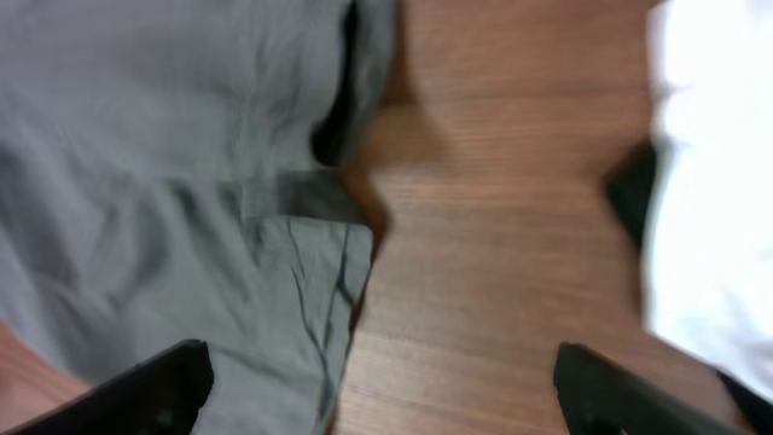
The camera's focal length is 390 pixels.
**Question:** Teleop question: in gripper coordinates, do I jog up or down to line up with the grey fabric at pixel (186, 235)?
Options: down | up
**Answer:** down

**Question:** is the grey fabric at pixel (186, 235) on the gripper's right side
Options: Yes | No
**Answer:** No

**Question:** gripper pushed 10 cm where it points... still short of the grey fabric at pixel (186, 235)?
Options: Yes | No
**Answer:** Yes

